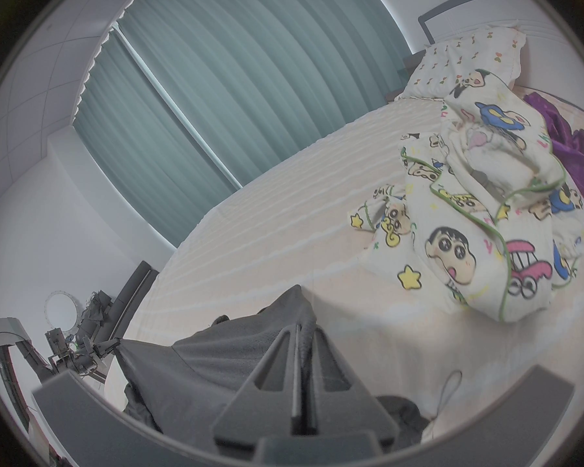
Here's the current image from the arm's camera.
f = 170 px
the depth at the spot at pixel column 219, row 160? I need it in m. 1.402
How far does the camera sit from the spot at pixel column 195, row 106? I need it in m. 1.085
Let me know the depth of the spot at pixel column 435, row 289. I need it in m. 0.108
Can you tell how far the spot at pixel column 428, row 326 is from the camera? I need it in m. 0.100
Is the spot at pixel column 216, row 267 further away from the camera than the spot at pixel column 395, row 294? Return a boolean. True
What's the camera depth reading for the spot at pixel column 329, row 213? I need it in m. 0.301
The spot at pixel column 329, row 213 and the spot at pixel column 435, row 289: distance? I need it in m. 0.216
